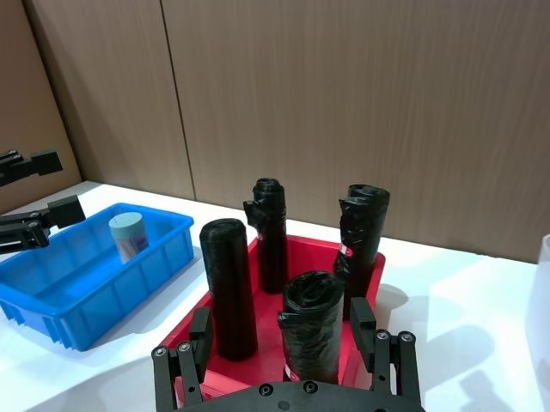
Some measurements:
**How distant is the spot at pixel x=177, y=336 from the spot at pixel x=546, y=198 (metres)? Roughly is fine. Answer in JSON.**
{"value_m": 0.50}

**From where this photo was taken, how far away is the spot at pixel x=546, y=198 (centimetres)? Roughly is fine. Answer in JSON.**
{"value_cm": 46}

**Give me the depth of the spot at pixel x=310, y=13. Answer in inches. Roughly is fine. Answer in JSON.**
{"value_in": 19}

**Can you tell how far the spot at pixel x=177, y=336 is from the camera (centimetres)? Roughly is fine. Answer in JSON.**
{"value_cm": 33}

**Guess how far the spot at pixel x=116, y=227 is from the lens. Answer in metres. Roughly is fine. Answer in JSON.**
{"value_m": 0.50}

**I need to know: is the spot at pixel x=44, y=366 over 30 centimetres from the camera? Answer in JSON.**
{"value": true}

